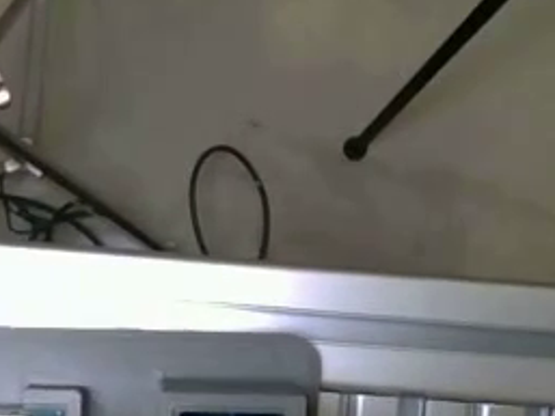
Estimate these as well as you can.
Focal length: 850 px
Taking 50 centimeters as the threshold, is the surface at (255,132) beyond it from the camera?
yes
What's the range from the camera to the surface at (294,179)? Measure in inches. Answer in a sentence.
From the viewpoint of this photo, the surface at (294,179) is 44.3 inches away.
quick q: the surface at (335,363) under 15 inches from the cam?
yes
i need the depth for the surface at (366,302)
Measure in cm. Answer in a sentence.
Seen from the camera, the surface at (366,302) lies at a depth of 27.0 centimeters.
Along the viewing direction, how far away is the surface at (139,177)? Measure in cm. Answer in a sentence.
From the viewpoint of this photo, the surface at (139,177) is 109.6 centimeters away.
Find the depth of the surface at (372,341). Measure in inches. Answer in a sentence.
Along the camera's viewing axis, the surface at (372,341) is 10.6 inches out.
